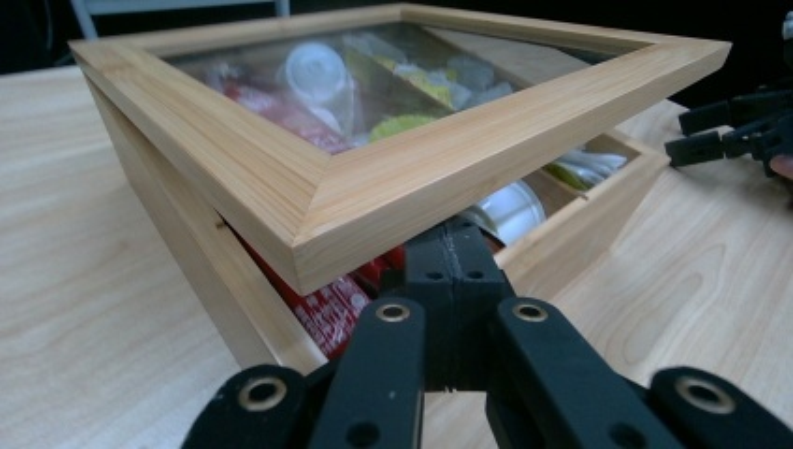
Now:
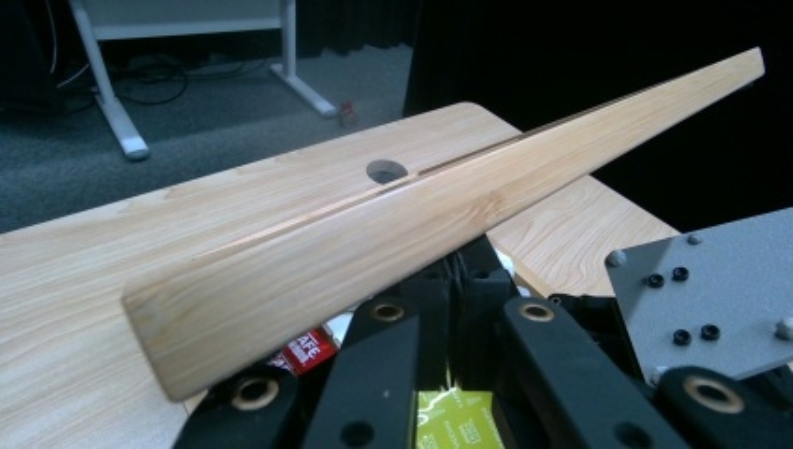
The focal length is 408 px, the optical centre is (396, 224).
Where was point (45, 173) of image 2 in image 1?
hidden
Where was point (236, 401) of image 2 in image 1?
on the gripper
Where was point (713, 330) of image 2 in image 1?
out of view
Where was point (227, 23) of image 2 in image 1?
out of view
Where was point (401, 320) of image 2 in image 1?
on the gripper
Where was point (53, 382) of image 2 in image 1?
[7, 187]
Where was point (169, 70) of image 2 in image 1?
hidden
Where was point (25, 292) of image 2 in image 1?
out of view
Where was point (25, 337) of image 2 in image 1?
out of view
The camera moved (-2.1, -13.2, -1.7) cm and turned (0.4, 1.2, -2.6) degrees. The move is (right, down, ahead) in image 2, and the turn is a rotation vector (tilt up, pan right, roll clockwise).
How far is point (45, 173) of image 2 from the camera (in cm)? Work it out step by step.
Same point in image 1: hidden, so can't triangulate
Depth ≈ 127.6 cm
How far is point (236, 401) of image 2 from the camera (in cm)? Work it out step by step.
Same point in image 1: it moves with the camera, so can't triangulate
Depth ≈ 5.5 cm
